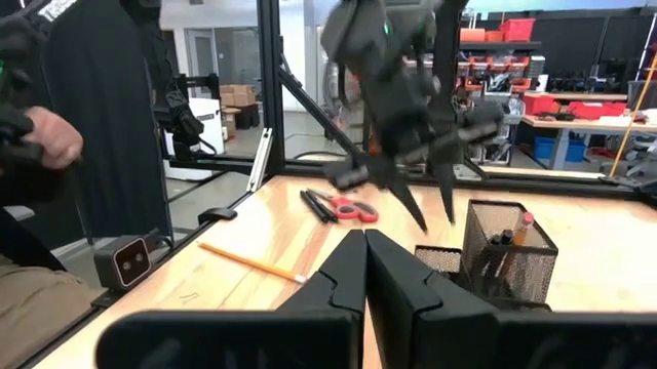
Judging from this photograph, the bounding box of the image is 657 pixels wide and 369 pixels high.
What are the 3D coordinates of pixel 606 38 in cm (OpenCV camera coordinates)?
(277.9, -147.4, 331.4)

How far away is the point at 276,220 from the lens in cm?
52.5

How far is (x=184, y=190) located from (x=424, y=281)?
2962 millimetres

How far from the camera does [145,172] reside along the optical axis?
1.801 m

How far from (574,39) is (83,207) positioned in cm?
446.6

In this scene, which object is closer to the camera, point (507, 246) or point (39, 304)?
point (507, 246)

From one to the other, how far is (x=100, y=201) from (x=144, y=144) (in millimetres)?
453

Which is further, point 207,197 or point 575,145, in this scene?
point 575,145

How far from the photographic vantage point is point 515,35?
1.817 m

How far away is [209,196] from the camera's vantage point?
2.688 metres

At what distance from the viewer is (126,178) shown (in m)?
1.816

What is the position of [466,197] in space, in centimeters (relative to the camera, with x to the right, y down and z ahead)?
(25.4, 2.3, 61.5)

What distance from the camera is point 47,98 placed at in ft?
5.369

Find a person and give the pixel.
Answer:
(59, 137)

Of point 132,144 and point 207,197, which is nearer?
point 132,144

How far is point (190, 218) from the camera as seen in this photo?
2.297 m

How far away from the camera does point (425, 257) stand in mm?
370

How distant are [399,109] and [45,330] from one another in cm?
69.1
